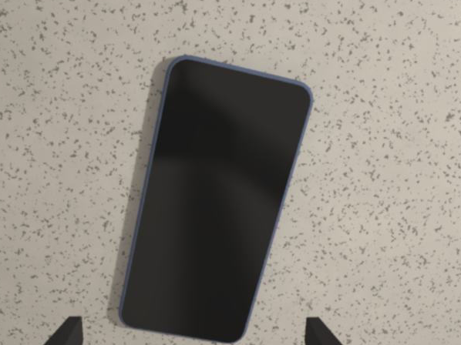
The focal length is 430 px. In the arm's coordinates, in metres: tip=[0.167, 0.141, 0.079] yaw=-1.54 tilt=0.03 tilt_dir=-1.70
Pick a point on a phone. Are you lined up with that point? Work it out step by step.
Phone: at (212, 198)
Going straight down, the gripper lands at: (189, 205)
Error right in the image ≈ 0.012 m
Error up in the image ≈ 0.004 m
Image right, in the arm's axes = (cos(yaw), sin(yaw)) = (cos(-1.54), sin(-1.54)) = (0.031, -1.000)
Image up, in the arm's axes = (-sin(yaw), cos(yaw)) = (1.000, 0.031)
Move = error right × image right + error up × image up = 0.012 × (0.031, -1.000) + 0.004 × (1.000, 0.031) = (0.004, -0.012) m
New position = tip + move = (0.167, 0.141) + (0.004, -0.012) = (0.171, 0.129) m
Distance to move = √(0.004² + (-0.012)²) = 0.013 m
Lined up (within 0.02 m)? 0.013 < 0.02, so yes
